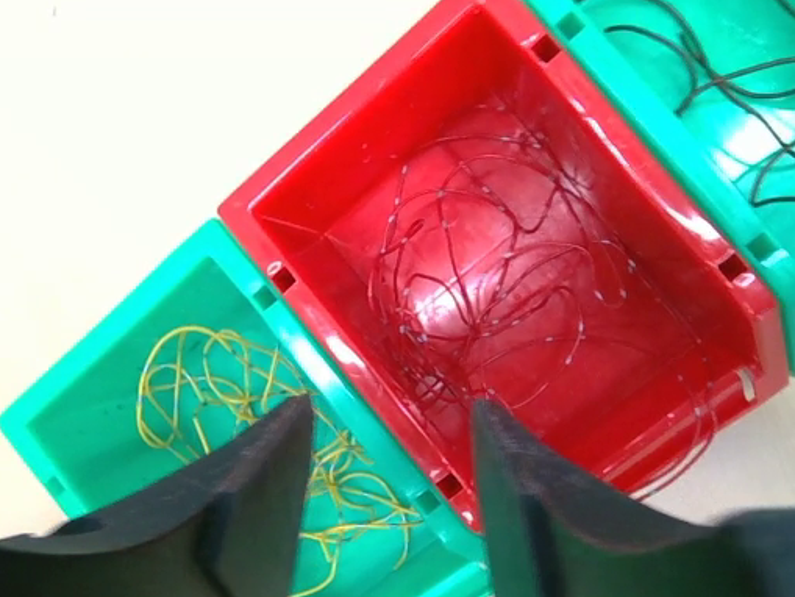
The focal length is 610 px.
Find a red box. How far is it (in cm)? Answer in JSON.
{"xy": [470, 230], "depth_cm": 26.9}
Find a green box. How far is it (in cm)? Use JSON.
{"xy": [72, 427], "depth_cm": 24.5}
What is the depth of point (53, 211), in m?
0.310
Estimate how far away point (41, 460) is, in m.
0.226
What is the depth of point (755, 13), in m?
0.246
